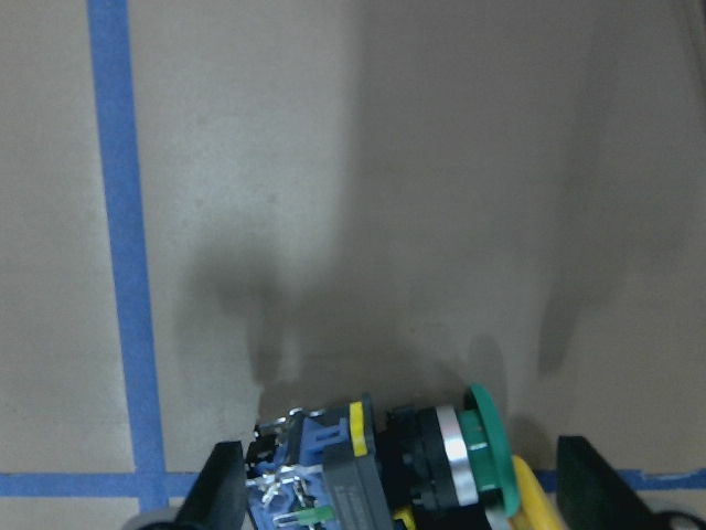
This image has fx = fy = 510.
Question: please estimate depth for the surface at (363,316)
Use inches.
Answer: Approximately 6.3 inches.

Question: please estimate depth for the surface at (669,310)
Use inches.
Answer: Approximately 6.6 inches.

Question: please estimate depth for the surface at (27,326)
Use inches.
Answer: Approximately 6.0 inches.

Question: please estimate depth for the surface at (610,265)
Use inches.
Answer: Approximately 6.3 inches.

